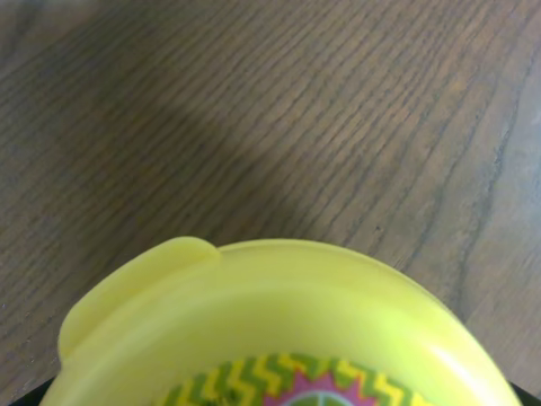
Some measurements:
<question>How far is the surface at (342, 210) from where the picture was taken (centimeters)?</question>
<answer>Estimated at 13.3 cm.</answer>
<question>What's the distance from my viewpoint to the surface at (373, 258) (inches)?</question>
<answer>Close to 5.1 in.</answer>
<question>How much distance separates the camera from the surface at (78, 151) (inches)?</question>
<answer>Approximately 5.1 in.</answer>
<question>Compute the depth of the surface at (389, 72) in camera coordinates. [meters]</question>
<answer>About 0.147 m from the camera.</answer>
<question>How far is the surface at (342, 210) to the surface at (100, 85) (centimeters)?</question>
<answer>roughly 10.0 cm</answer>
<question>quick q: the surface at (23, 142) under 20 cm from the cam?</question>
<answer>Yes</answer>
